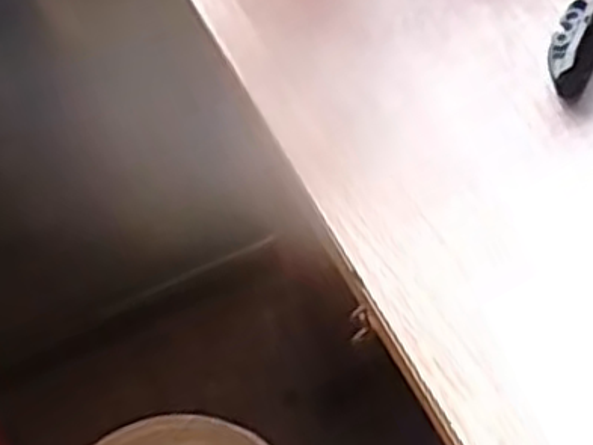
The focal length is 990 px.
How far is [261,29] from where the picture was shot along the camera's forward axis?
58.4 cm

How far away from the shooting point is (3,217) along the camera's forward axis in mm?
1196

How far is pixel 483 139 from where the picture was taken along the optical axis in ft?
1.65

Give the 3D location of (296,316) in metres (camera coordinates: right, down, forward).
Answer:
(0.001, 0.117, 1.248)

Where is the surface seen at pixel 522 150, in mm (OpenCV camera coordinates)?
(114, -37, 494)

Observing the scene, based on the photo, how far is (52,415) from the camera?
129.4 centimetres

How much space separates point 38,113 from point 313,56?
24.16 inches

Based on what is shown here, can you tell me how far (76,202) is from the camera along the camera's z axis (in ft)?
3.92

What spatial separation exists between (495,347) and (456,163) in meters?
0.11

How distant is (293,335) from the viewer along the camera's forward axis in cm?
125.0

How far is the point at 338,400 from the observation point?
1.25 metres

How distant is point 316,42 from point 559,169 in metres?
0.17

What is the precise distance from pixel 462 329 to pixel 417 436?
33.11 inches

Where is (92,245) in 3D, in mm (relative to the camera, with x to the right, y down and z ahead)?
(-239, 28, 1229)

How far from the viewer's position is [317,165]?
1.694ft

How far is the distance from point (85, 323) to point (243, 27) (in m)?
0.77

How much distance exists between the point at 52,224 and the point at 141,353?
0.20 m

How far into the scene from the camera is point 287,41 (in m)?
0.58
